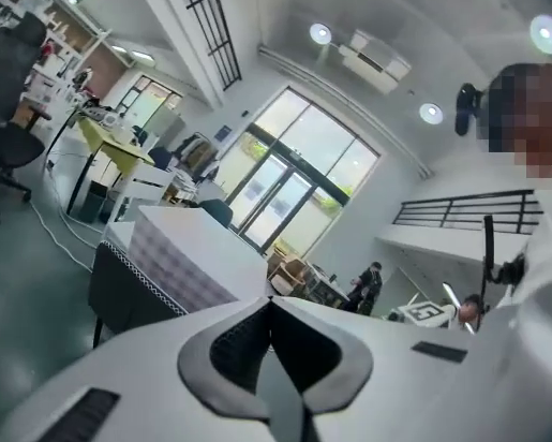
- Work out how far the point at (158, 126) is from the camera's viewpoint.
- 11.2 ft
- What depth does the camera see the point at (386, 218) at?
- 12.5 ft
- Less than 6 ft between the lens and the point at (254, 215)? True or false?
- False
